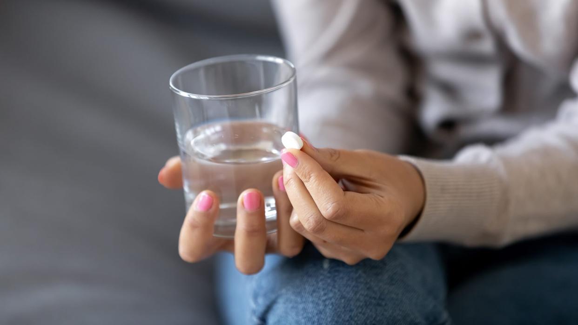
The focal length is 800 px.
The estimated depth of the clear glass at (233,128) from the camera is 45 cm.
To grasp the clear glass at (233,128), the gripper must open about 7 cm.
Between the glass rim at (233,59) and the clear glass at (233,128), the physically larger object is the clear glass.
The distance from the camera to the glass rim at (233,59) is 49 cm.
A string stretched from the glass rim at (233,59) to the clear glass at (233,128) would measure 5 cm.
